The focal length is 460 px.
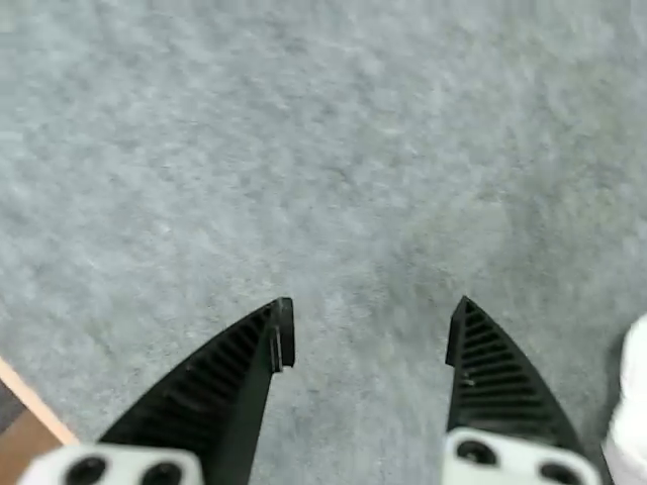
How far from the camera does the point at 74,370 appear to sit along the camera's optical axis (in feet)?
0.626

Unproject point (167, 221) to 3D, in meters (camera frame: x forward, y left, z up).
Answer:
(0.170, 0.053, 0.005)

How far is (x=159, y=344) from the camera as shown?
0.610ft

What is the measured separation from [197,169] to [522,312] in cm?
13.5

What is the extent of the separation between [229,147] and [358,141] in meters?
0.045

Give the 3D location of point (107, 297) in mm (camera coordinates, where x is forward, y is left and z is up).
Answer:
(180, 79, -24)

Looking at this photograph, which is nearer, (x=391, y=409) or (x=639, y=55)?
(x=639, y=55)

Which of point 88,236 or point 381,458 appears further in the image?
point 381,458

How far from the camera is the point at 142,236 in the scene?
0.172 m

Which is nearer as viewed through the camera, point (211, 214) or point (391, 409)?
point (211, 214)

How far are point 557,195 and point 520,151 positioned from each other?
2.2 cm

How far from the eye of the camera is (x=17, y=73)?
154 mm

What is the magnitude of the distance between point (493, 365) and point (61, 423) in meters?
0.186

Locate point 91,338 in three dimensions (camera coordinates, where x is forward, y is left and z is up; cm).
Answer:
(18.6, 8.8, -4.1)

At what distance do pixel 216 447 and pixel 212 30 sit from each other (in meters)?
0.125

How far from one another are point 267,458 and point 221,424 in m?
0.133

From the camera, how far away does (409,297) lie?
178 mm

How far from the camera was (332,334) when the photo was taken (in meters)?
0.183

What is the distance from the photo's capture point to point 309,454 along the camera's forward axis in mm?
201

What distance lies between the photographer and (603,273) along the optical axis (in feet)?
0.578

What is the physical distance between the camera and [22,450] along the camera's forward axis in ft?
0.658
